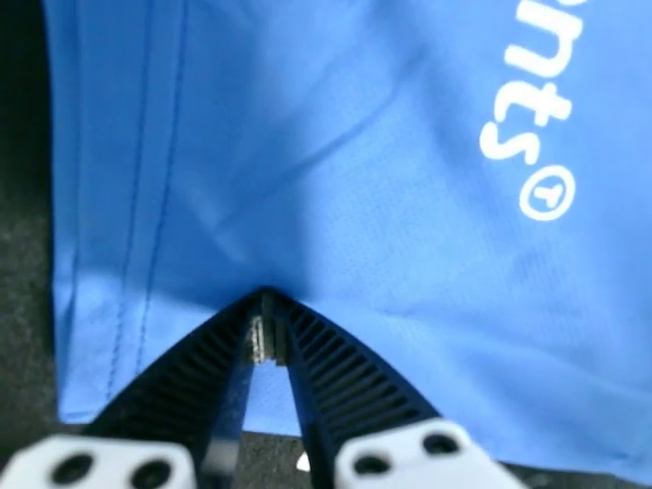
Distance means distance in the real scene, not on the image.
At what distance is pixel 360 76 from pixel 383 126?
1.4cm

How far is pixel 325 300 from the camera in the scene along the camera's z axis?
13.4 cm

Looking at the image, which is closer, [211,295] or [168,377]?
[168,377]

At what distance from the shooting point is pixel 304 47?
10.8 cm

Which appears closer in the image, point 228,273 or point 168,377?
point 168,377

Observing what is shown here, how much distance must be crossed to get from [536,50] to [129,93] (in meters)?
0.10

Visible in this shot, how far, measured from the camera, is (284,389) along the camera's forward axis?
140 millimetres

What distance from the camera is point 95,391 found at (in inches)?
5.42

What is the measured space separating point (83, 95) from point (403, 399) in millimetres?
99

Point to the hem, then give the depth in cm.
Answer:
[97,256], 12.5 cm

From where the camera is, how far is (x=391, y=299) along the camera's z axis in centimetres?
13.6

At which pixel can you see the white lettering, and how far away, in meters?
(530, 138), 0.125 meters

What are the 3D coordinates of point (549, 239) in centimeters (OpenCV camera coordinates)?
(6.8, 0.0, 13.5)

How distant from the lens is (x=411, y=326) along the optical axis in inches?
5.56

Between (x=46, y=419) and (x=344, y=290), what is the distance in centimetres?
10.6

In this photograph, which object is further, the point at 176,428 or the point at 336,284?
the point at 336,284

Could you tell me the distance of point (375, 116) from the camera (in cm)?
11.8

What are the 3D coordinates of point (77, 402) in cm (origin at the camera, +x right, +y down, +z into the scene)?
(-7.1, 4.9, 13.9)

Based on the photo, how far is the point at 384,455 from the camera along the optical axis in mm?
76
